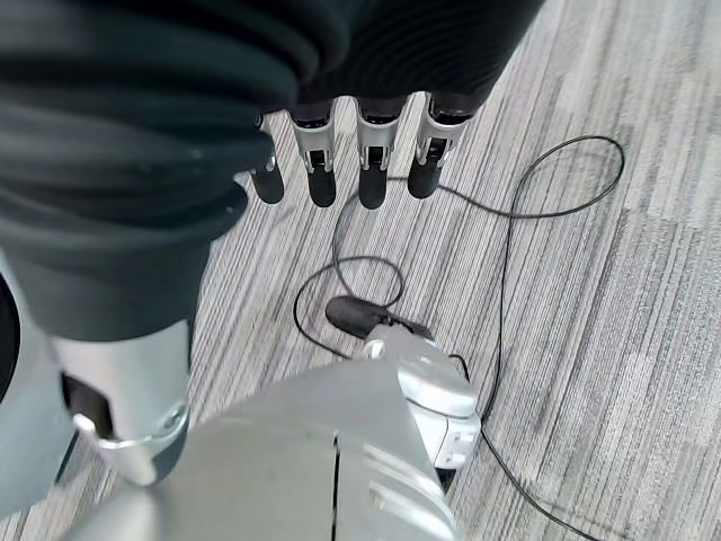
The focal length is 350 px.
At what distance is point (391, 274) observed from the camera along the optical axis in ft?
1.936

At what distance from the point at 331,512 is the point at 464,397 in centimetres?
22.0

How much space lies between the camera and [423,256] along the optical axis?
586mm

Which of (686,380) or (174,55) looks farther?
(686,380)

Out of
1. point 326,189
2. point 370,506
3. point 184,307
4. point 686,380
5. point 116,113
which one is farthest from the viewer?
point 686,380

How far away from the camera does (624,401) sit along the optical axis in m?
0.510

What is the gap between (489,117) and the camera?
598mm

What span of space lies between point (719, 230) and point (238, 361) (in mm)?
772

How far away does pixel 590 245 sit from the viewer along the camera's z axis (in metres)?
0.545

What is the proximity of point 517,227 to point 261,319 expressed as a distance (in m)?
0.449

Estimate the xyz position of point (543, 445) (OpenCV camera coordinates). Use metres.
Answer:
(0.291, 0.231, 0.520)

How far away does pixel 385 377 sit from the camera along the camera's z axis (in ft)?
0.784

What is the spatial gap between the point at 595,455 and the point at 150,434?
24.63 inches

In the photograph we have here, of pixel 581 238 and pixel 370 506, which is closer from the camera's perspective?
pixel 370 506

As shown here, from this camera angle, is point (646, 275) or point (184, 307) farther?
point (646, 275)

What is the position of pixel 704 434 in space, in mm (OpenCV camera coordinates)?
(503, 205, 487)

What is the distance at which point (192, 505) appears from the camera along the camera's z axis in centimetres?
9.5

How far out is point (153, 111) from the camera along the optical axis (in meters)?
0.045

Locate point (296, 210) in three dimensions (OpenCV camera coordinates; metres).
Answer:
(-0.084, -0.138, 0.628)

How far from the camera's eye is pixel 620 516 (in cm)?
49.2

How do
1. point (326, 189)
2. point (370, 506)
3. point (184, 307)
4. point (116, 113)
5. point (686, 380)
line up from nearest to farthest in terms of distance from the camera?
point (116, 113)
point (184, 307)
point (370, 506)
point (326, 189)
point (686, 380)

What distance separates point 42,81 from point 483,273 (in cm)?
58.6

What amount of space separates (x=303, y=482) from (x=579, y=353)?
0.550 m
